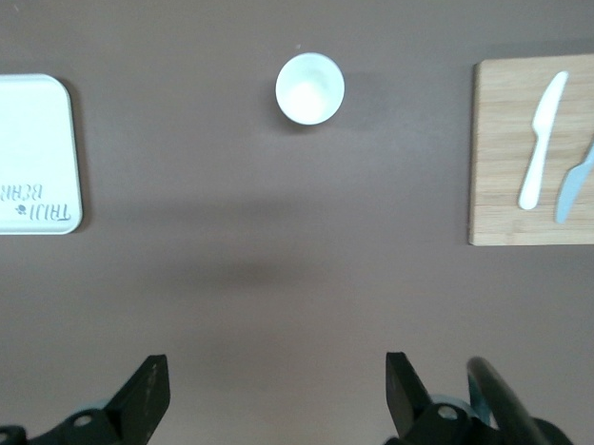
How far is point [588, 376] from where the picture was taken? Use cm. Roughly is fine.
52 centimeters
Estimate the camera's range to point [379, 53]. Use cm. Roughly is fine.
48 centimeters
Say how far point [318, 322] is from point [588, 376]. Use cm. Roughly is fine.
40 centimeters
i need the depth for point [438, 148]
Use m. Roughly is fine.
0.49 meters
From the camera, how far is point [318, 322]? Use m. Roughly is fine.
0.54 meters
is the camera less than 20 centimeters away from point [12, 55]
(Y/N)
N
